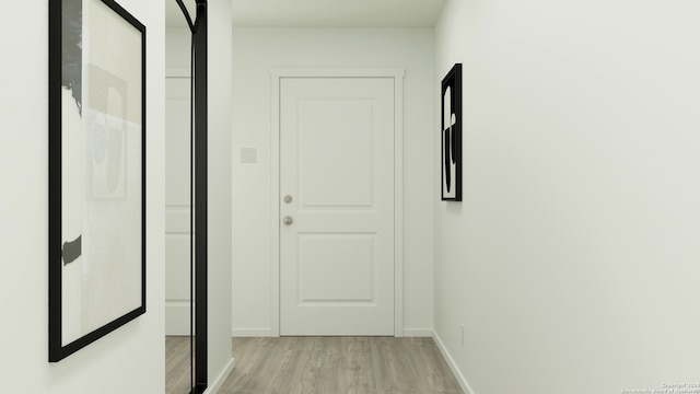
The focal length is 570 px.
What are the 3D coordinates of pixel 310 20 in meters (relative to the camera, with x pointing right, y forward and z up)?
(-0.31, 4.34, 1.35)

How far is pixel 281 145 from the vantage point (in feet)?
14.9

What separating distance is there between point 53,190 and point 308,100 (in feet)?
10.9

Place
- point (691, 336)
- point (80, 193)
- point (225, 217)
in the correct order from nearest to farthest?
point (691, 336), point (80, 193), point (225, 217)

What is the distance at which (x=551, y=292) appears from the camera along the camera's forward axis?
6.14 feet

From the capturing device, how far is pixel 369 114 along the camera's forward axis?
4.54m

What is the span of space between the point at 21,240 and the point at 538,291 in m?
1.60

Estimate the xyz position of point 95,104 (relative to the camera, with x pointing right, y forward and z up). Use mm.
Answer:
(-681, 1518, 247)

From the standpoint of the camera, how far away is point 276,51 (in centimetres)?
452

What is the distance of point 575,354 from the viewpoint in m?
1.68

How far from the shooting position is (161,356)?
6.72 feet

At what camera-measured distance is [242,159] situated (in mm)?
4520

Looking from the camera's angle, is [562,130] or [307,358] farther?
[307,358]

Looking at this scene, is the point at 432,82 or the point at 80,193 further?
the point at 432,82

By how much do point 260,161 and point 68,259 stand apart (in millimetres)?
3174

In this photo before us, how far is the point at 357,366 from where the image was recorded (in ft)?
12.2

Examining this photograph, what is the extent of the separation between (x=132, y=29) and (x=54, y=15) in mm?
464

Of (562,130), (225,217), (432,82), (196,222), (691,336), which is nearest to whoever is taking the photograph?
(691,336)

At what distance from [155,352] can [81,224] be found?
0.71m

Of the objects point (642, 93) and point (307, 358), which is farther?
point (307, 358)

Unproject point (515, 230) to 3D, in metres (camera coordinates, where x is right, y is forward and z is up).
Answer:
(0.67, 2.28, -0.13)

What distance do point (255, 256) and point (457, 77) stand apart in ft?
7.13

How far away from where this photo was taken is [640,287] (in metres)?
1.32
